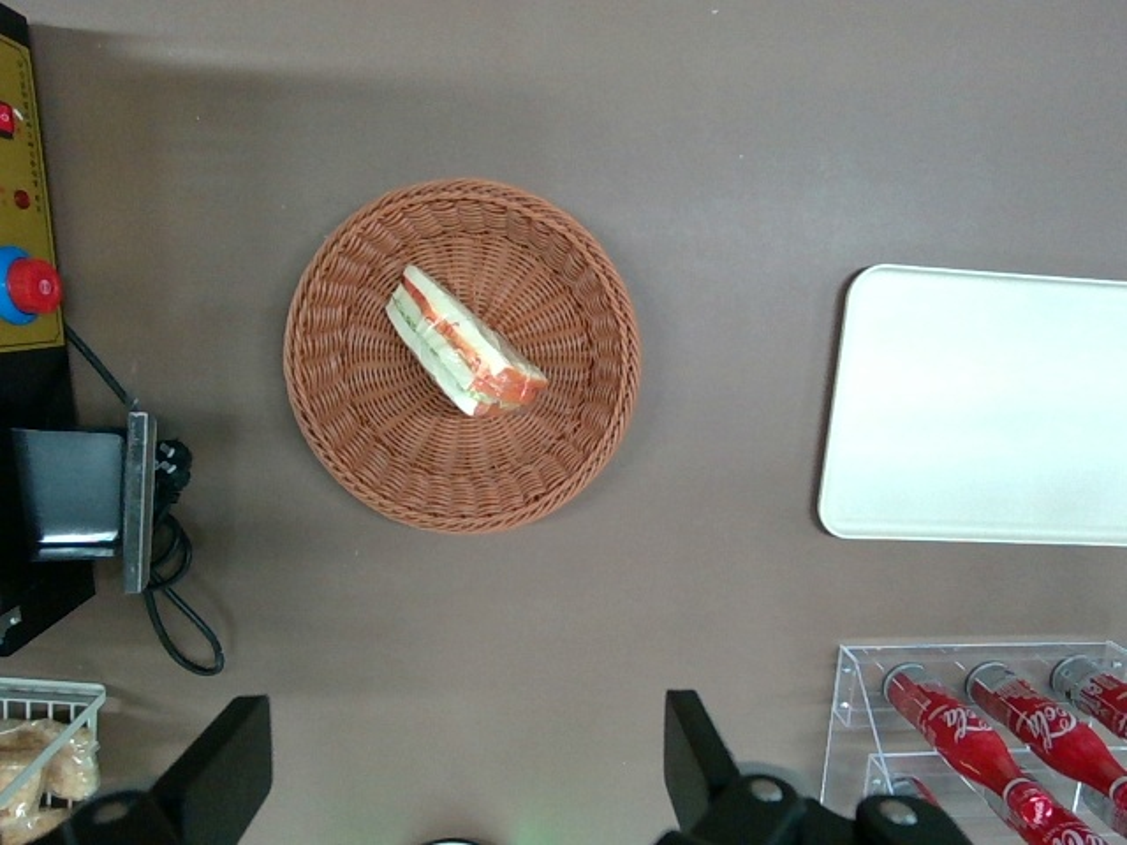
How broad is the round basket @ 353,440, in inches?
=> 11.6in
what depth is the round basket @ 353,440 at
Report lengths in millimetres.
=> 595mm
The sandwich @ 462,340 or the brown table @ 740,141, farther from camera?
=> the brown table
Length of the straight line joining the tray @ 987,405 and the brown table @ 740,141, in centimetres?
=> 35.4cm
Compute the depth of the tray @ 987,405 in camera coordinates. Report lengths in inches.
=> 26.3in
